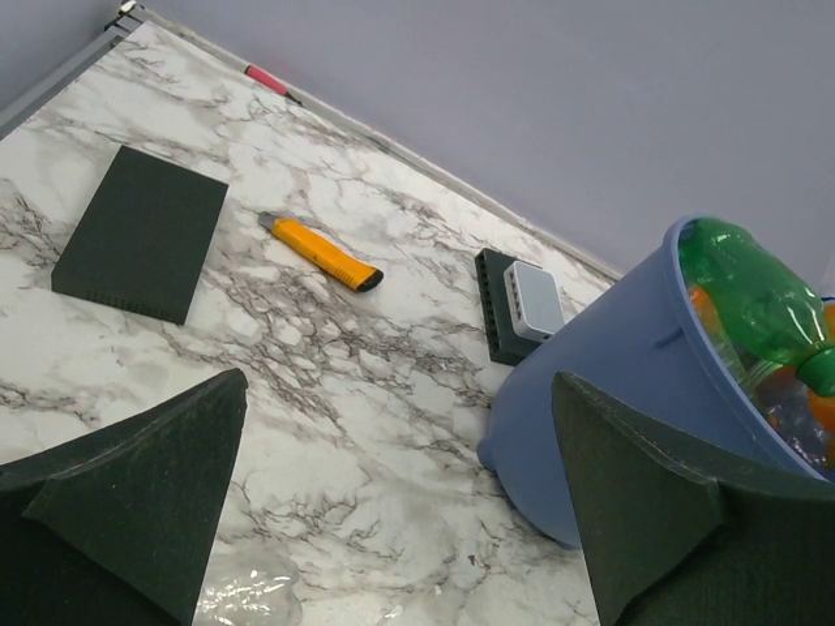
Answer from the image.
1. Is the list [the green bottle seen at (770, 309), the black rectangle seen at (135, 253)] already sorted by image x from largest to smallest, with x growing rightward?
yes
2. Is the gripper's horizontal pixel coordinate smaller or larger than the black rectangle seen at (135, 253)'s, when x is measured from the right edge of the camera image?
smaller
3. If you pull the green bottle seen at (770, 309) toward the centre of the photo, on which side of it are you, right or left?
left
